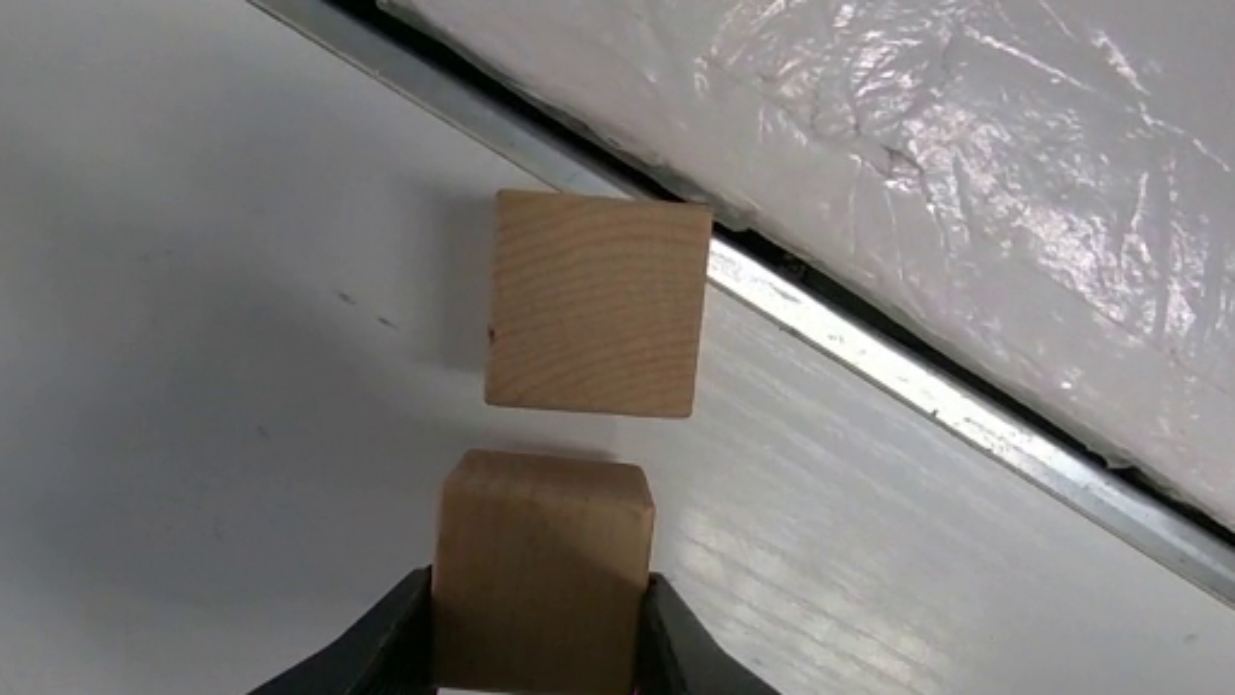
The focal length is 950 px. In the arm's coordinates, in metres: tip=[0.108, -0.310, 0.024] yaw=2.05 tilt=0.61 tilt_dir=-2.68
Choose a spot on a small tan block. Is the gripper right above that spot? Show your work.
Small tan block: at (543, 534)
Spot straight below the gripper: (537, 593)
Offset right in the picture ≈ 0.002 m
Offset up in the picture ≈ 0.014 m
Picture right, in the arm's axes = (cos(yaw), sin(yaw)) = (cos(2.05), sin(2.05)) = (-0.461, 0.887)
Picture up, in the arm's axes = (-sin(yaw), cos(yaw)) = (-0.887, -0.461)
Move = offset right · picture right + offset up · picture up = 0.002 · (-0.461, 0.887) + 0.014 · (-0.887, -0.461) = (-0.013, -0.005) m
Goal = tip + move = (0.108, -0.310) + (-0.013, -0.005) = (0.095, -0.315) m
Distance to move = √((-0.013)² + (-0.005)²) = 0.014 m
Lined up (within 0.02 m)? 0.014 < 0.02, so yes
